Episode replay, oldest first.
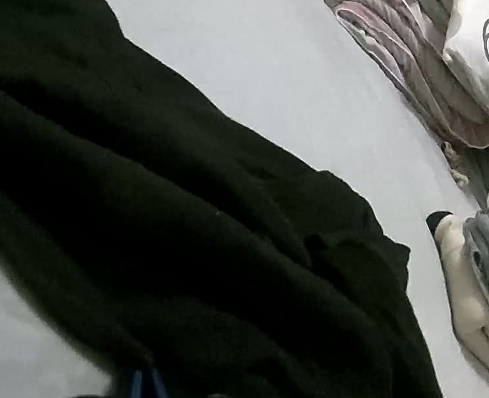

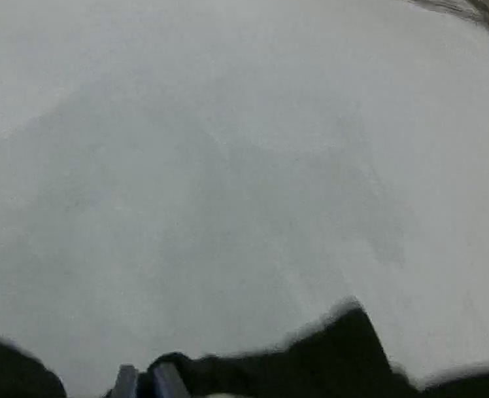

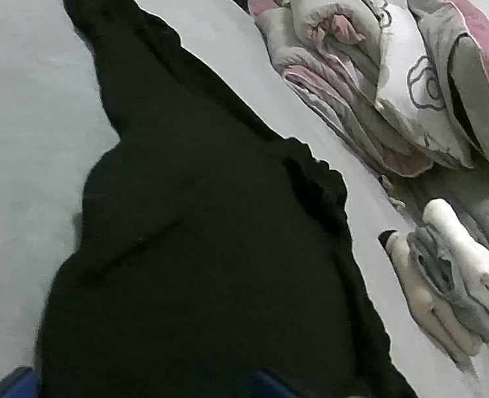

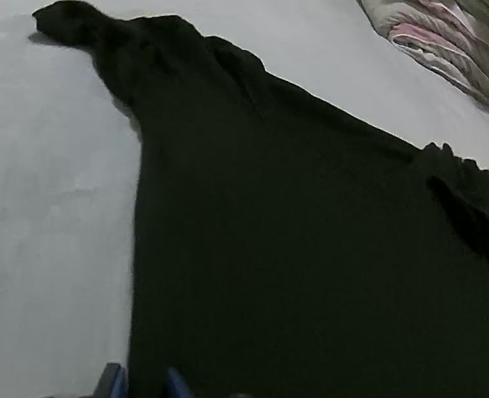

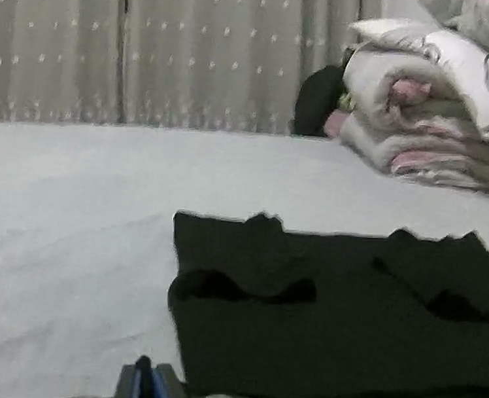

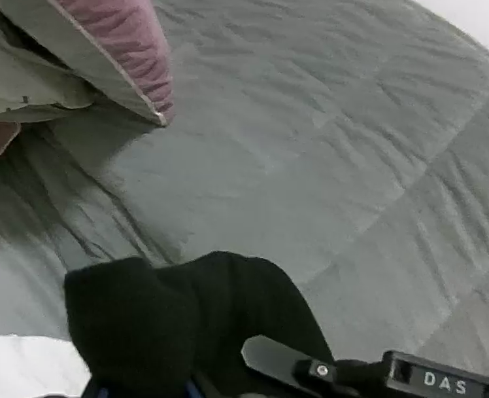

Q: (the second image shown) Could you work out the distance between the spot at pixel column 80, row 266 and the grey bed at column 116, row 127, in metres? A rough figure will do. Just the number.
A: 0.11
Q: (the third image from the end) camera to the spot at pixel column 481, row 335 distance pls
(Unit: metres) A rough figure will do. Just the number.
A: 0.29
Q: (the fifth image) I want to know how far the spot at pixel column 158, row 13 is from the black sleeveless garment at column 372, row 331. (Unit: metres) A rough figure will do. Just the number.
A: 2.36
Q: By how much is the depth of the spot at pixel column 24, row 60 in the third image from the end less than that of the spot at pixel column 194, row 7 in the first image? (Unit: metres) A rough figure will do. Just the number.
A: 0.10
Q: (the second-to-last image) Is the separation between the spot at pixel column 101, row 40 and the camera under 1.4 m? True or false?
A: false
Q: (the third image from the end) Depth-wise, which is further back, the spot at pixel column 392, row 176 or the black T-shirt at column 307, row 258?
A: spot at pixel column 392, row 176
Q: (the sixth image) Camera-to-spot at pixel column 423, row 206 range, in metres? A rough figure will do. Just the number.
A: 0.57
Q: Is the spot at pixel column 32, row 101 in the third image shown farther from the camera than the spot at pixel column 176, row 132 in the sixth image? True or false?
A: false
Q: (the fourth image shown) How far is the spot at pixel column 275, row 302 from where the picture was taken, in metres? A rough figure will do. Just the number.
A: 0.22
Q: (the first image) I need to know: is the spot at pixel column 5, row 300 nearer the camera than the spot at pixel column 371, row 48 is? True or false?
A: true
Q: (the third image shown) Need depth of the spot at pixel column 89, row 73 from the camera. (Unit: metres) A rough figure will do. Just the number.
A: 0.33
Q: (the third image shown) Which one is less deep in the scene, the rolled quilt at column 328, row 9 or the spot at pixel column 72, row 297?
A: spot at pixel column 72, row 297
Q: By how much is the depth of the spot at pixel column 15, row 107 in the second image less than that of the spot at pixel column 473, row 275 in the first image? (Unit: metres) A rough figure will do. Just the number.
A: 0.19
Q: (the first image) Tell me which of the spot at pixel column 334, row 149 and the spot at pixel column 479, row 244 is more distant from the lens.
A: spot at pixel column 479, row 244
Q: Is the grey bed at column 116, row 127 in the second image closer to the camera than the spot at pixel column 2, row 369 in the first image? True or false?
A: false
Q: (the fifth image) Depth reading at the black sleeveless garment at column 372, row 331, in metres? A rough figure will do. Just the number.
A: 0.32
